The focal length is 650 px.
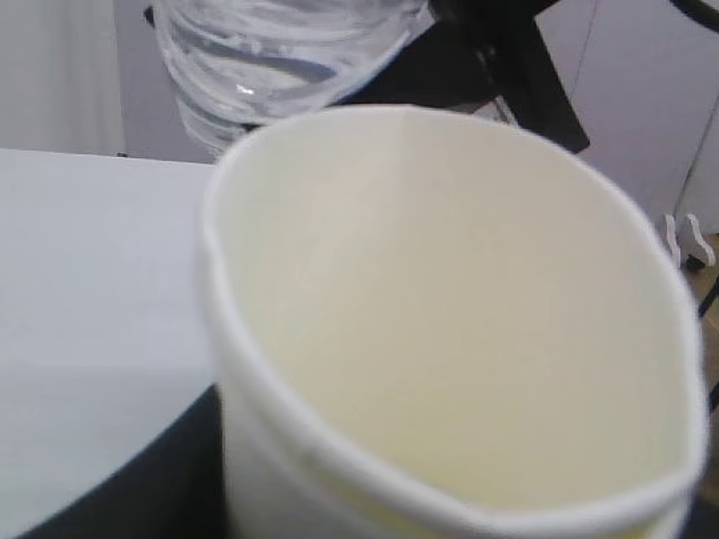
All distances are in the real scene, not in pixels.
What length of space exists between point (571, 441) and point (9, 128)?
3.982 feet

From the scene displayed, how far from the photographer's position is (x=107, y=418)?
291 mm

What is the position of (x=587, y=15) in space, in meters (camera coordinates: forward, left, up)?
(1.553, -0.547, 0.609)

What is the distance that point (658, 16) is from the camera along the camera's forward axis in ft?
5.203

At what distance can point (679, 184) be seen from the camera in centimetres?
186.4

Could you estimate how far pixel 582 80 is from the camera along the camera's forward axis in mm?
1640

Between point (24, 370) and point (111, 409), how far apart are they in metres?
0.049

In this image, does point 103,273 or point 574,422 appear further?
point 103,273

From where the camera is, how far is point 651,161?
1807 mm

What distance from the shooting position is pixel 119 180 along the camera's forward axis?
0.481 m

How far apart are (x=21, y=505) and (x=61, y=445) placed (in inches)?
1.16

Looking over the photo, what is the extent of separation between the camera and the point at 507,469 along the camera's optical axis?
110mm

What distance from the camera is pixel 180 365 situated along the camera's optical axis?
1.060 ft

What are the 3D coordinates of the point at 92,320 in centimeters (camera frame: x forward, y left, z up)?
(34.6, 13.8, -2.6)

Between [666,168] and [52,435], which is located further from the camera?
[666,168]

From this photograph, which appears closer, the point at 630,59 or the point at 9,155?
the point at 9,155

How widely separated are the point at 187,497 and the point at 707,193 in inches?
82.87
